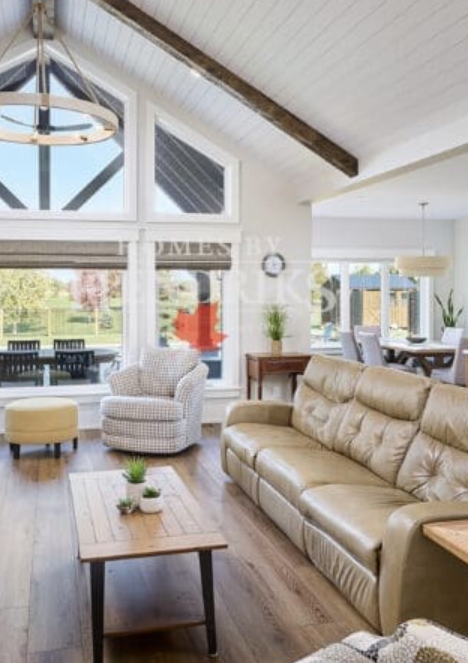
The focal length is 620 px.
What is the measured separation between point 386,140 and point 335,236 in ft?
15.5

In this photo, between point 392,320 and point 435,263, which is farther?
point 392,320

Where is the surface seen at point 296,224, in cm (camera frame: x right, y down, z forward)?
(72, -126, 725)

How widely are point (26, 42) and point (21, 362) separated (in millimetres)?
3398

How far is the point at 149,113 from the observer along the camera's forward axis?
6728 millimetres

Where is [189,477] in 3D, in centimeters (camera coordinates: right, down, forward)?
(-36, 118, 511)

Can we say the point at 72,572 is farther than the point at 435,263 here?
No

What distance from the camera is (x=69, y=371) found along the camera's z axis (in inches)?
265

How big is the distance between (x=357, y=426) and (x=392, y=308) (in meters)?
6.60

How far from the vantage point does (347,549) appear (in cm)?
304

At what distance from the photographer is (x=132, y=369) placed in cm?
625

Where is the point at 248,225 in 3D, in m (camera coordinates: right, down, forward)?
(0.16, -1.22, 7.09)

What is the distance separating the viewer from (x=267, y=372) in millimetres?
6779

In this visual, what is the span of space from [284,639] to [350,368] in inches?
83.4

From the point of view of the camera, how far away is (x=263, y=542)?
385 cm

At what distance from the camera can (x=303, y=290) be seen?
24.1ft

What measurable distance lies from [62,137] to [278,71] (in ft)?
6.31

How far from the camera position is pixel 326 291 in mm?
10105

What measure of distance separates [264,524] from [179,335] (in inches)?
131

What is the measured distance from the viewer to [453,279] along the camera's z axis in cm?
1039

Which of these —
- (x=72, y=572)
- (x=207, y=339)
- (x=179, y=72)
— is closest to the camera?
(x=72, y=572)

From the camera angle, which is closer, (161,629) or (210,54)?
(161,629)

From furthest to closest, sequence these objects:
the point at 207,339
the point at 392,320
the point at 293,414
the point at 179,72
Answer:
the point at 392,320 > the point at 207,339 > the point at 179,72 > the point at 293,414
